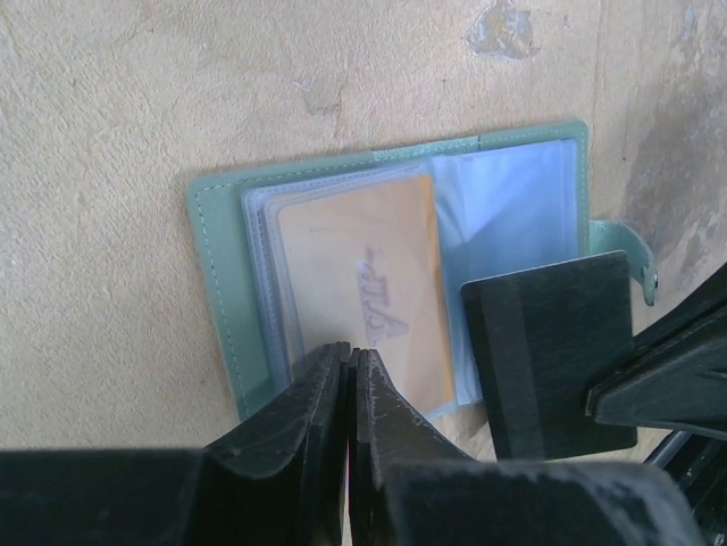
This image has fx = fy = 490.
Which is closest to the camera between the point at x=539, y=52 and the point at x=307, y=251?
point at x=307, y=251
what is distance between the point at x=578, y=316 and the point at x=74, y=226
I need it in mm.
152
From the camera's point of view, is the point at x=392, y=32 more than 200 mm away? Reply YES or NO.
NO
